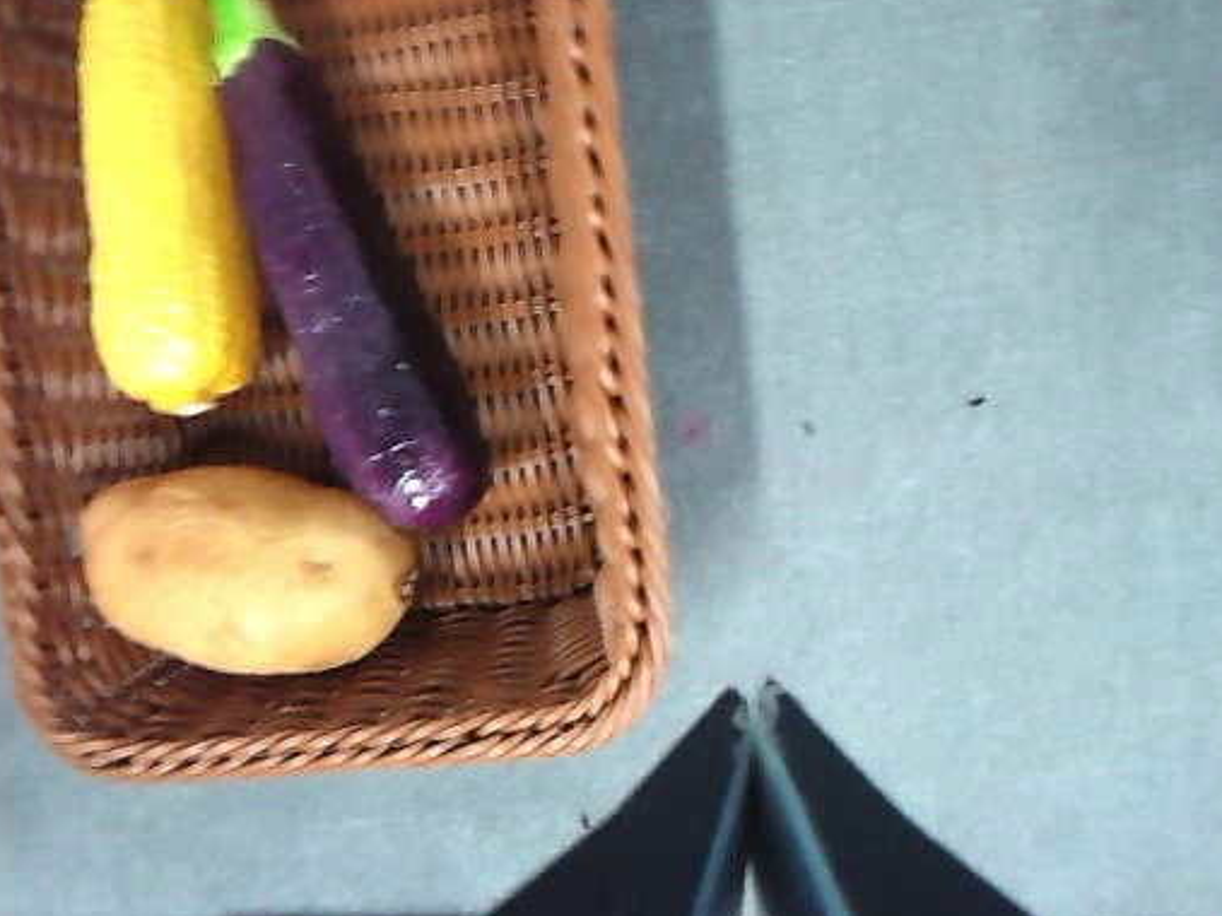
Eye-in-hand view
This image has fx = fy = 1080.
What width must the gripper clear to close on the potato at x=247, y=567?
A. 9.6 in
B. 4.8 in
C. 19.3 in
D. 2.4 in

D.

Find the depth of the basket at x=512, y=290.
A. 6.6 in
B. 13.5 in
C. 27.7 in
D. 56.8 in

B.

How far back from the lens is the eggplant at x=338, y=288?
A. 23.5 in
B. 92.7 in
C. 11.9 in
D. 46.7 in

C.

